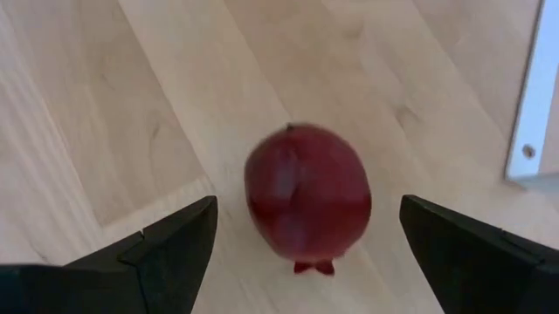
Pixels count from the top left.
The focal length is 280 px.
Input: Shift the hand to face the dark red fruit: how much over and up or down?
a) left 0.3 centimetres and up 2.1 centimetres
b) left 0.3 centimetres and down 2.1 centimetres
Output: a) left 0.3 centimetres and up 2.1 centimetres
